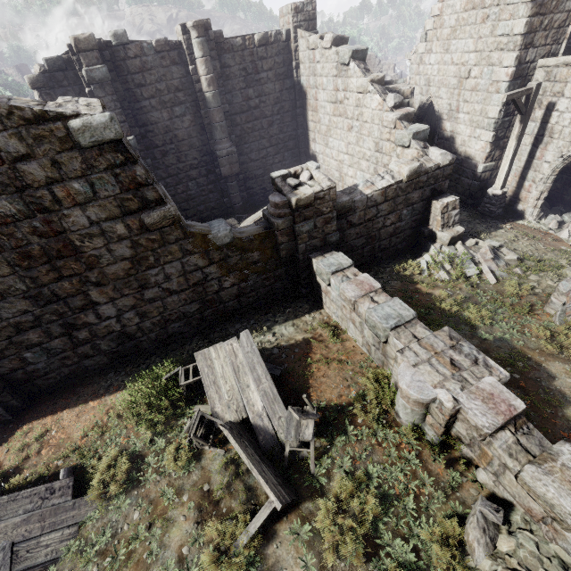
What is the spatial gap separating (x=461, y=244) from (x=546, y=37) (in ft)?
25.2

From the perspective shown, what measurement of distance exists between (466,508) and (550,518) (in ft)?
3.47

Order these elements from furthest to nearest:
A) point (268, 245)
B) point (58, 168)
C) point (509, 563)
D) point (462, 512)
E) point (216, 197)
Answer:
point (216, 197), point (268, 245), point (58, 168), point (462, 512), point (509, 563)

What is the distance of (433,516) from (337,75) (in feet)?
46.7

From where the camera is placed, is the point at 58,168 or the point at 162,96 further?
the point at 162,96

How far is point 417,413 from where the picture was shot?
204 inches

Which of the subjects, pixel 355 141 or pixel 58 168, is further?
pixel 355 141

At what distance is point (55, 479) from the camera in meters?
5.86

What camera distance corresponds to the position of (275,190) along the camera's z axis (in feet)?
26.8

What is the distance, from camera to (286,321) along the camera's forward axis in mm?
8648

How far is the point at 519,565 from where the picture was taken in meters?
3.77

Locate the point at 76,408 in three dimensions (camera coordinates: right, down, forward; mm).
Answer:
(-5267, 3088, 7188)

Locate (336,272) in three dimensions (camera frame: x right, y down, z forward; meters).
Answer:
(1.35, -0.34, 7.53)

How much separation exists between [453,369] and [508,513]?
211cm

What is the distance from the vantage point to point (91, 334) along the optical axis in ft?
24.1

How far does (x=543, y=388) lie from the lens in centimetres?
587

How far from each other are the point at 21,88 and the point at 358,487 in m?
51.1

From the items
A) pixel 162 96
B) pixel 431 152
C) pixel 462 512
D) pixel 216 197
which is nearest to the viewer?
pixel 462 512

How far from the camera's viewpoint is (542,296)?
7.95 m

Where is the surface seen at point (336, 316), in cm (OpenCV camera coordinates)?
(146, 88, 813)

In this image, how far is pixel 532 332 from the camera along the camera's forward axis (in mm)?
7027

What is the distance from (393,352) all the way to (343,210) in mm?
4448

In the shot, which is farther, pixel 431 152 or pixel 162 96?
pixel 162 96
